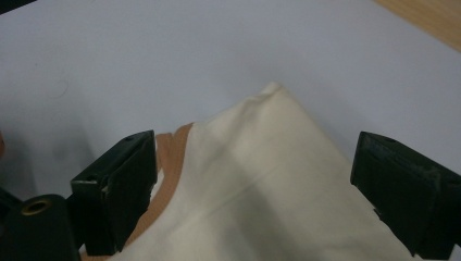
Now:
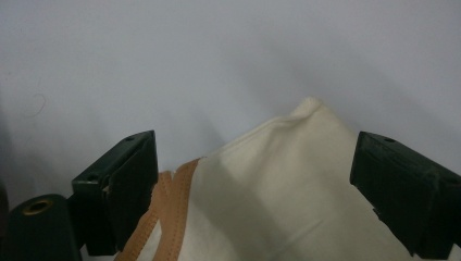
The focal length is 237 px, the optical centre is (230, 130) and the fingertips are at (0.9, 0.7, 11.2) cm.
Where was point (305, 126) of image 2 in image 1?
[269, 101]
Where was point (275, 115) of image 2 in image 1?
[246, 95]
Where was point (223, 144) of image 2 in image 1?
[209, 113]
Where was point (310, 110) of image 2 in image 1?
[273, 90]
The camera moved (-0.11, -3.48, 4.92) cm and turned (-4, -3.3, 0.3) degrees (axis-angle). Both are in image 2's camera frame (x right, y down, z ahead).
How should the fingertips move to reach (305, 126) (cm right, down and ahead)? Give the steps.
In image 1: (269, 101)
Lens distortion: small
Without the rotation = (269, 101) rotated by (4, 3.3, -0.3) degrees = (283, 83)
Shift in y = 83 - 126 = -43 px
Pixels from centre = 83 - 130 = -47 px
Depth = (focal length * move down - pixels from centre * move ahead) / shift = (237 * (-3.48) - (-47) * 4.92) / (-43) = (-824.76 - (-231.24)) / (-43) = -593.52 / (-43) = 13.8 cm
Right of the camera = (x - centre x) * depth / focal length = (305 - 230) * 13.8 / 237 = 4.4 cm
Down from the camera = (y - centre y) * depth / focal length = (126 - 130) * 13.8 / 237 = -0.2 cm
From the fingertips = (right, down, depth) - fingertips = (4.4, -0.2, 13.8) - (0.9, 0.7, 11.2) = (3.5, -0.9, 2.6) cm
Between the fingers? no
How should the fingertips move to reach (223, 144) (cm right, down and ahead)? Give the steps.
In image 1: (209, 113)
Lens distortion: small
Without the rotation = (209, 113) rotated by (4, 3.3, -0.3) degrees = (222, 96)
Shift in y = 96 - 144 = -48 px
Pixels from centre = 96 - 130 = -34 px
Depth = (focal length * move down - pixels from centre * move ahead) / shift = (237 * (-3.48) - (-34) * 4.92) / (-48) = (-824.76 - (-167.28)) / (-48) = -657.48 / (-48) = 13.7 cm
Right of the camera = (x - centre x) * depth / focal length = (223 - 230) * 13.7 / 237 = -0.4 cm
Down from the camera = (y - centre y) * depth / focal length = (144 - 130) * 13.7 / 237 = 0.8 cm
From the fingertips = (right, down, depth) - fingertips = (-0.4, 0.8, 13.7) - (0.9, 0.7, 11.2) = (-1.3, 0.1, 2.5) cm
Between the fingers? no
